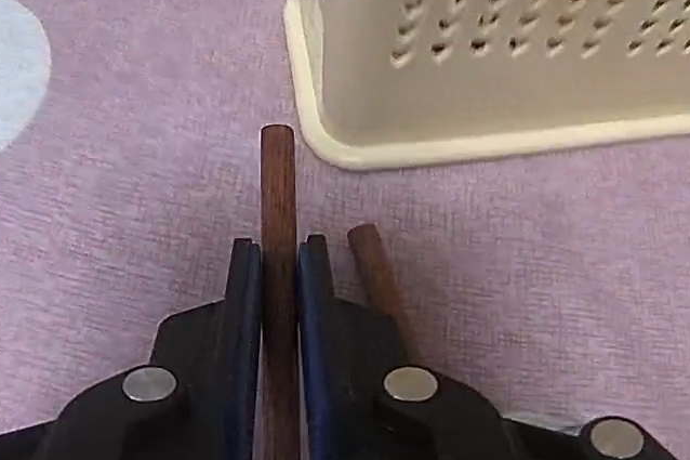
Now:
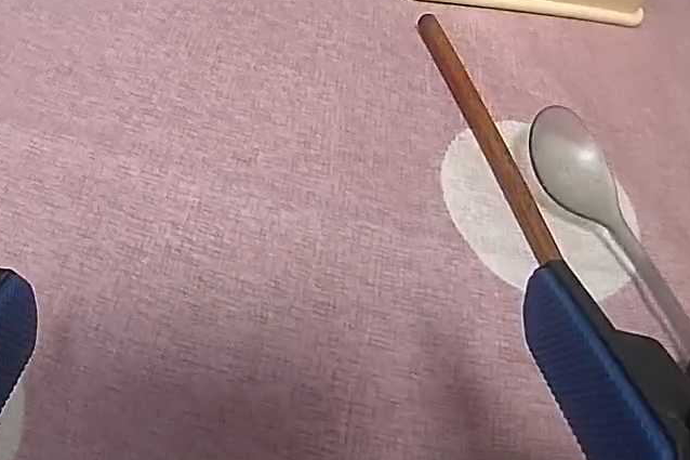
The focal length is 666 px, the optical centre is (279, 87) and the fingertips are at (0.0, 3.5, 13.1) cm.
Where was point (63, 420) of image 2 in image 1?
out of view
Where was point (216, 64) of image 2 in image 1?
[13, 368]
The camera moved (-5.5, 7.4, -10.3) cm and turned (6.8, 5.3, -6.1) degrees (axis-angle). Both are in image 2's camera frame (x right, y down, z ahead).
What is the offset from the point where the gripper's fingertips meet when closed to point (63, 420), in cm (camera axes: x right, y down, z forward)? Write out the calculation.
Match in image 1: out of view, so can't triangulate
Depth by eye ~ 12.8 cm
Right of the camera ~ -4.8 cm
Down from the camera ~ 7.3 cm
Offset = (right, down, depth) - fingertips = (-4.8, 7.3, 12.8) - (0.0, 3.5, 13.1) = (-4.8, 3.8, -0.3) cm
Between the fingers? no
